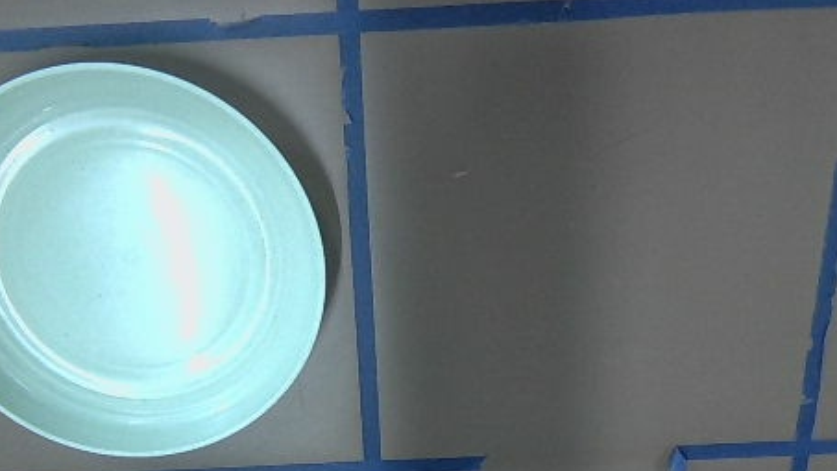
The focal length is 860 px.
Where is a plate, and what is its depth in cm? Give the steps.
Position in the image: (119, 276)
Edges: (117, 65), (117, 453)
Span in pixels = 453 - 65 = 388 px
Physical span: about 19.4 cm
Depth = focal length * physical span / span in pixels = 860 * 19.4 / 388 = 43.0 cm
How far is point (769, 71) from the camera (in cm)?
40.3
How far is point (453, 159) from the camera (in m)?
0.42
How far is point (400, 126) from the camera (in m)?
0.41
